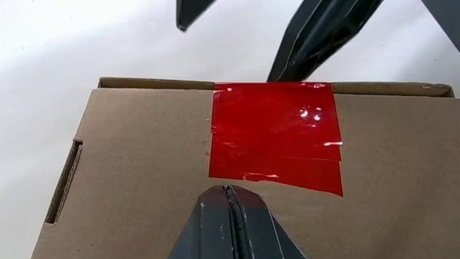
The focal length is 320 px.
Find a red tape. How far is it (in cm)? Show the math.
Pixel: (275, 133)
Endpoints: (211, 134), (341, 139)
Apparent size = sqrt((341 - 211)^2 + (139 - 134)^2) = 130 px
Real size: about 4.5 cm
Depth = focal length * real size / apparent size = 320 * 4.5 / 130 = 11.1 cm
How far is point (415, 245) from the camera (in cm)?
8.9
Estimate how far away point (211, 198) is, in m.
0.088
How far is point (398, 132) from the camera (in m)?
0.107
